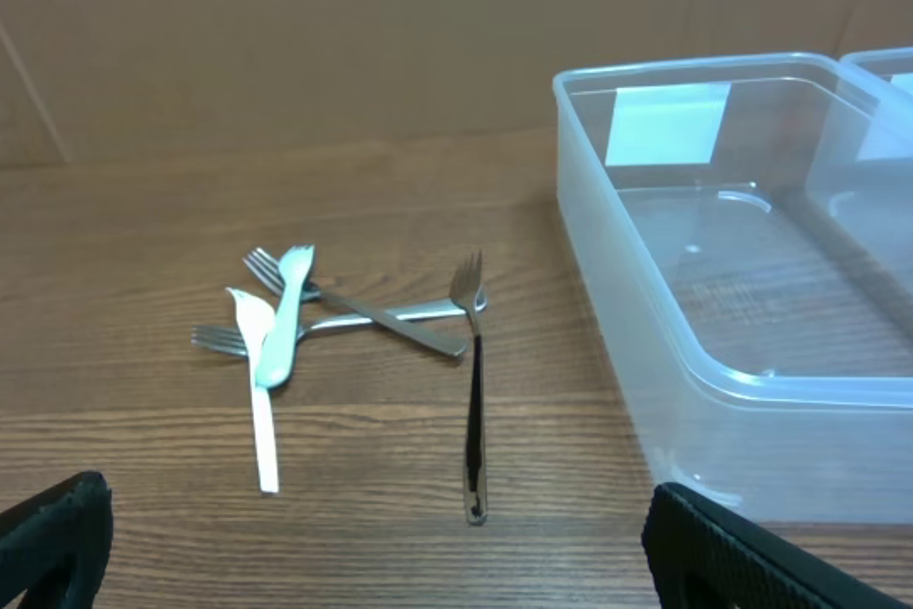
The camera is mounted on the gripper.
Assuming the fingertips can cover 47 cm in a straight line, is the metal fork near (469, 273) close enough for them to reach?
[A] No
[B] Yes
B
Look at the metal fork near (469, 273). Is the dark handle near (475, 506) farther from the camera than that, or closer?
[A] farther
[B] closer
B
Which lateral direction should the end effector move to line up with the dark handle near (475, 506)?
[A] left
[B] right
B
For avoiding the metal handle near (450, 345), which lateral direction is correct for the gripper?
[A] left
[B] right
A
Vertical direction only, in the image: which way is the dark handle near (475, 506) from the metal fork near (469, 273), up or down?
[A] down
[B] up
A
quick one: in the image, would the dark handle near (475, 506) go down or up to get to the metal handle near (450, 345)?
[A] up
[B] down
A
